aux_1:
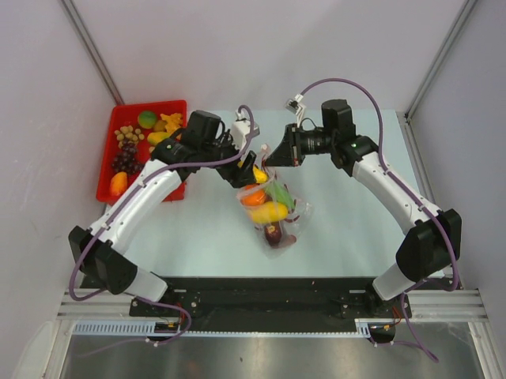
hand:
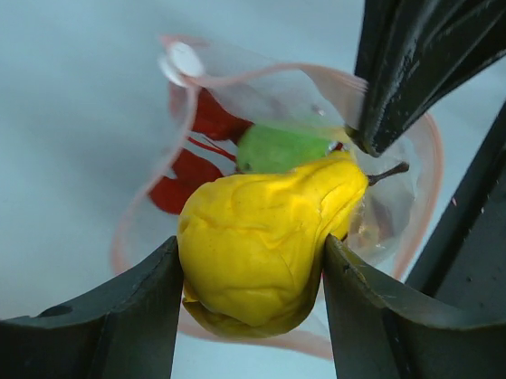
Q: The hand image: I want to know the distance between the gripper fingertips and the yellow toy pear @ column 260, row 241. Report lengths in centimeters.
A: 2.4 cm.
